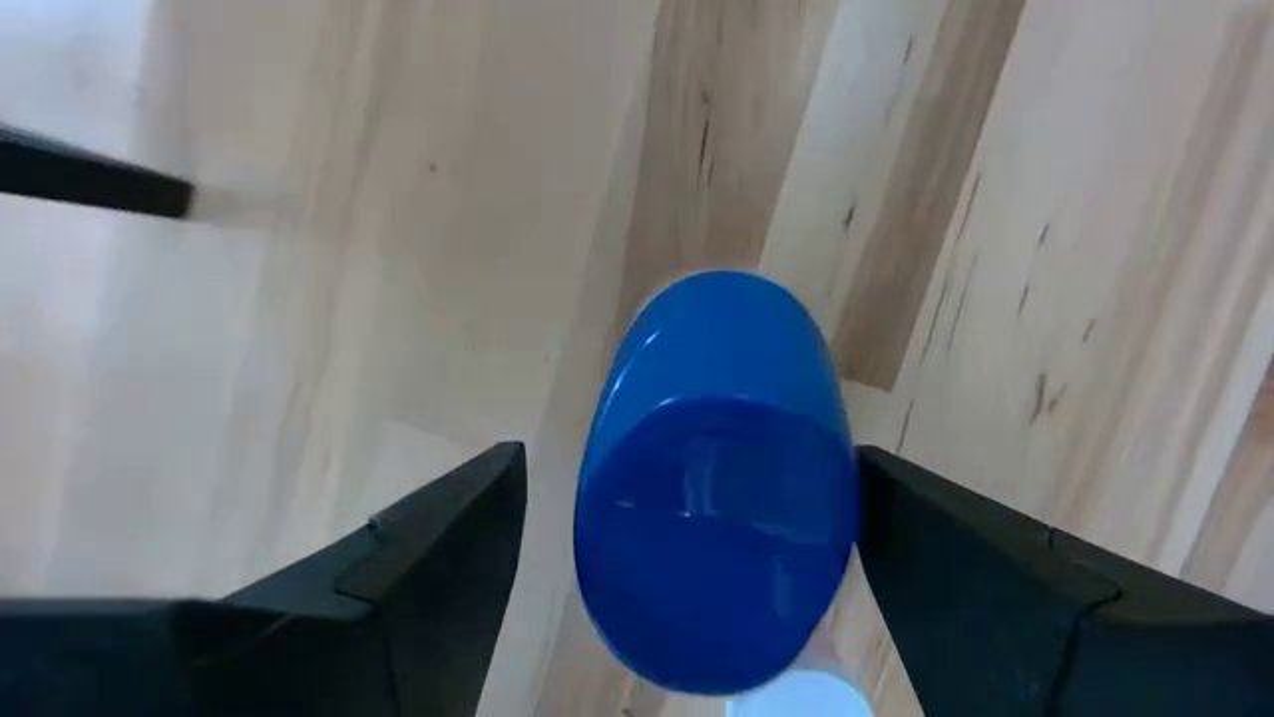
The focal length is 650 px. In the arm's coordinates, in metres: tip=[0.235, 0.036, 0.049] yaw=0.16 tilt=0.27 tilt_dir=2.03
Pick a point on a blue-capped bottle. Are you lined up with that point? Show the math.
Blue-capped bottle: pixel (719, 506)
Spot straight below the gripper: (700, 476)
Gap right in the image ≈ 0.002 m
Gap up in the image ≈ 0.002 m
Image right, in the arm's axes = (cos(yaw), sin(yaw)) = (cos(0.16), sin(0.16)) = (0.987, 0.159)
Image up, in the arm's axes = (-sin(yaw), cos(yaw)) = (-0.159, 0.987)
Move = gap right · image right + gap up · image up = 0.002 · (0.987, 0.159) + 0.002 · (-0.159, 0.987) = (0.002, 0.002) m
Target = tip + move = (0.235, 0.036) + (0.002, 0.002) = (0.237, 0.038) m
Distance to move = √(0.002² + 0.002²) = 0.003 m
Lined up (within 0.02 m)? 0.003 < 0.02, so yes
